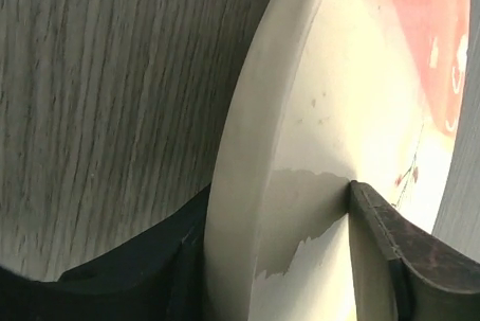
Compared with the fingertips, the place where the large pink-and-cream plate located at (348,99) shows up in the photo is higher.
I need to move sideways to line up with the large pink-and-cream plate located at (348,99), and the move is 2.0 cm right.
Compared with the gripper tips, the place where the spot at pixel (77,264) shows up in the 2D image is lower.
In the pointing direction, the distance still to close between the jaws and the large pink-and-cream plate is 2.0 cm.
